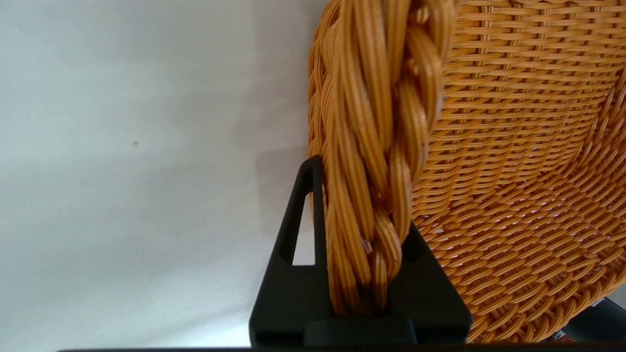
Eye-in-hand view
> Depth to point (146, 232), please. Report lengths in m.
0.135 m
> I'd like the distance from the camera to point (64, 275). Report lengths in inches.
5.0 in
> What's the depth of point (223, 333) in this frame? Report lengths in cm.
18.8 cm
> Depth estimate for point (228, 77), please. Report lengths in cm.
12.1 cm
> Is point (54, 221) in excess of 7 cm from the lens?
yes
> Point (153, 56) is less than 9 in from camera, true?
yes
